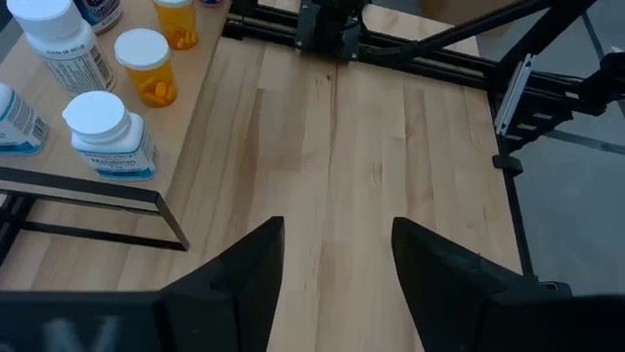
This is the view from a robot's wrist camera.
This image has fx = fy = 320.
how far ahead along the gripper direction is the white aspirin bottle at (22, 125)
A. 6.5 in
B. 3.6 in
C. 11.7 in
A
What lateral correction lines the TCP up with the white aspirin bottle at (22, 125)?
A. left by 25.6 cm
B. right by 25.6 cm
A
